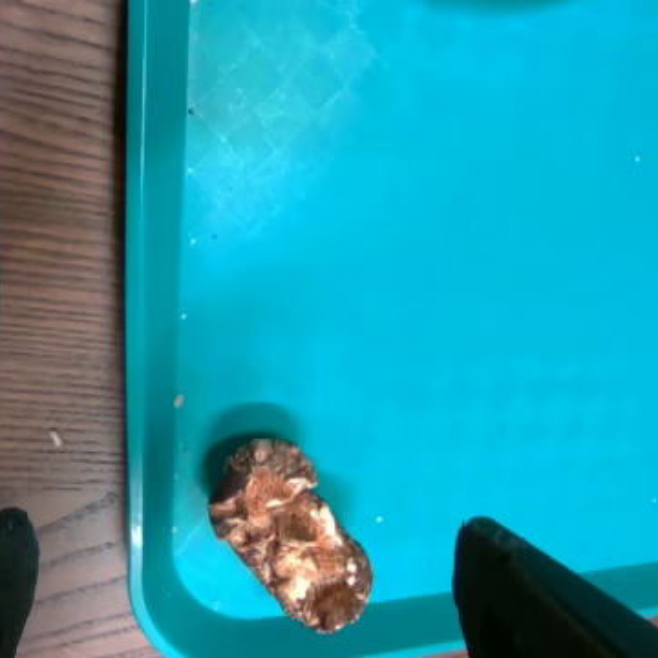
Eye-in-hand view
[request] Measure how far the teal tray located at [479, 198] is from the gripper's fingertips.
[reply] About 149mm
